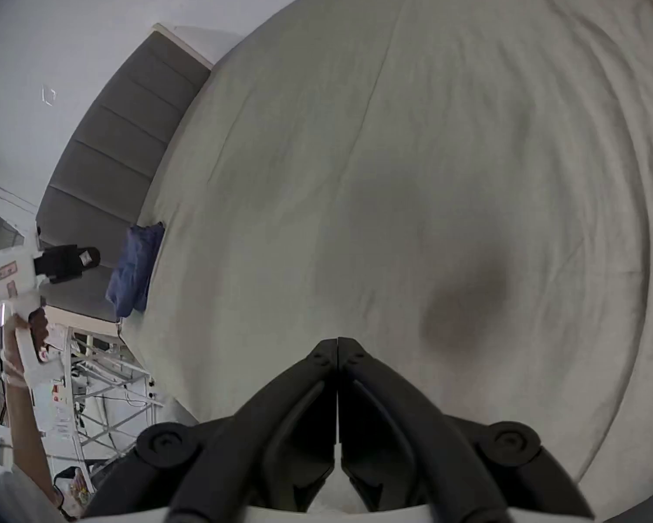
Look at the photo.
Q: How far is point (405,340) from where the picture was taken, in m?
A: 0.139 metres.
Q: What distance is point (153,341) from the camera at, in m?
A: Roughly 0.356 metres from the viewpoint.
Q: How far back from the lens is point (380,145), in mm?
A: It's 181 millimetres away.
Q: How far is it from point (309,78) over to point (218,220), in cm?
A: 22.7 centimetres or so.
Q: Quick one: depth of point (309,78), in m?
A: Estimated at 0.273 metres.
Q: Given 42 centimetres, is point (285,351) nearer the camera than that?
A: Yes
